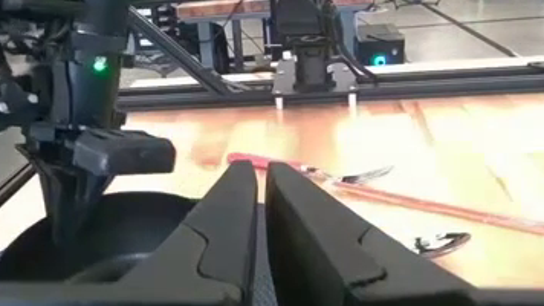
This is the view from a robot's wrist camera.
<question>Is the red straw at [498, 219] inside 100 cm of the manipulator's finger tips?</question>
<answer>Yep.</answer>
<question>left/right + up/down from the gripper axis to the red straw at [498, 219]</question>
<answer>Right 25.0 cm / down 19.8 cm.</answer>
